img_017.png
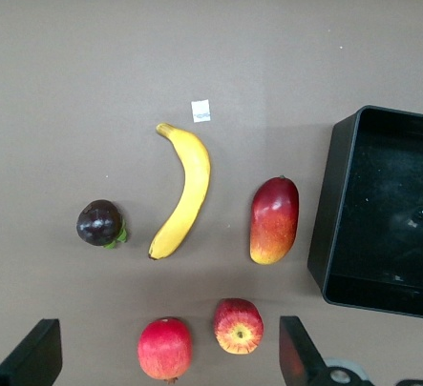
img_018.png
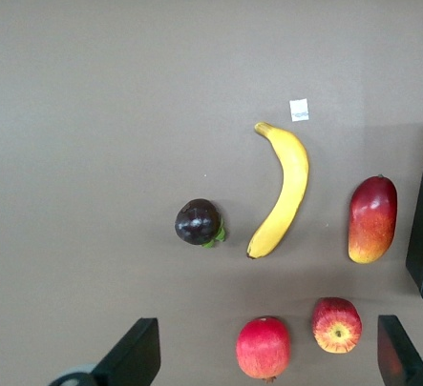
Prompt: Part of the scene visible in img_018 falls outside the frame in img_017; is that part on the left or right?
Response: Left

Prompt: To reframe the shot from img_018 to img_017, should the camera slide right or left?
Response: Right

